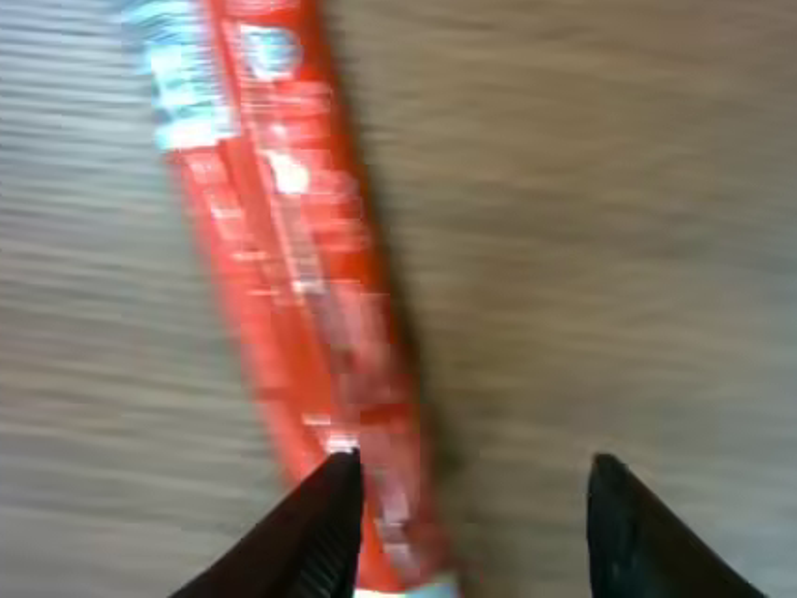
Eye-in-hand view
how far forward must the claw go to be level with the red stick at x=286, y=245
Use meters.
0.025 meters.

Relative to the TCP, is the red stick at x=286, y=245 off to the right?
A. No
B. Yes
A

